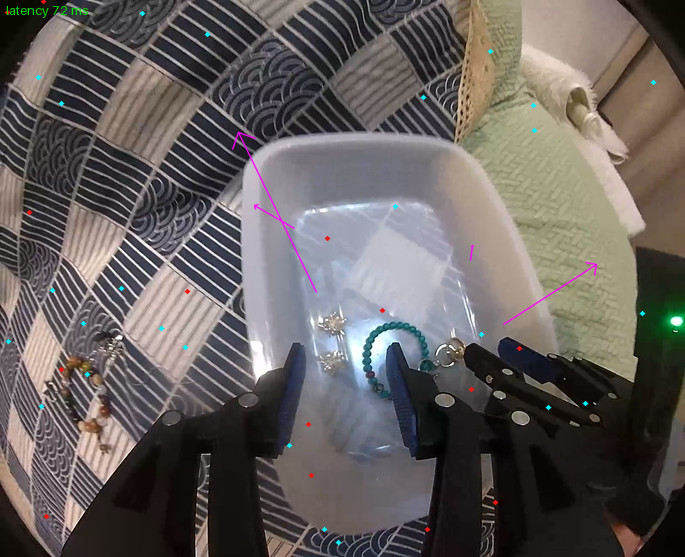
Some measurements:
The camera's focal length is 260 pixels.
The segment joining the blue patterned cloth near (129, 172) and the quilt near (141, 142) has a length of 0.032 meters.
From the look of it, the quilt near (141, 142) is 0.151 meters from the camera.
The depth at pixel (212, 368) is 0.184 meters.
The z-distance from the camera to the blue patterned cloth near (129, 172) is 0.164 meters.
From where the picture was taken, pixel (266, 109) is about 0.174 meters away.
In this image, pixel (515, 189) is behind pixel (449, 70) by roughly 0.042 meters.
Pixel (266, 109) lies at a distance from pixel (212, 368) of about 0.214 meters.
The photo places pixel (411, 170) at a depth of 0.240 meters.
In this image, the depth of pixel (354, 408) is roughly 0.194 meters.
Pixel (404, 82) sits 0.195 meters from the camera.
